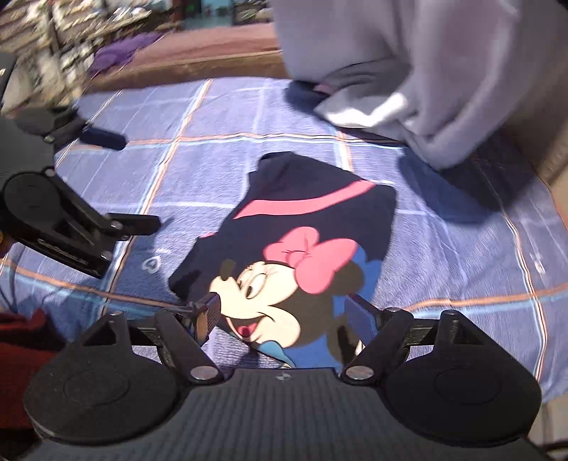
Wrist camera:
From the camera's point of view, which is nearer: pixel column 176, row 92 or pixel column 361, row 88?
Pixel column 361, row 88
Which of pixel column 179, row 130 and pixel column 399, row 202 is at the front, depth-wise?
Pixel column 399, row 202
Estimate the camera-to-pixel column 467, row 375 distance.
Approximately 1.8 inches
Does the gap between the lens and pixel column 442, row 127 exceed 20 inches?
No
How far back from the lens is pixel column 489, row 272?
Approximately 11.3 inches
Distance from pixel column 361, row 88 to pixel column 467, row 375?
Approximately 20.0 inches
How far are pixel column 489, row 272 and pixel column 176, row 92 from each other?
Approximately 29.1 inches
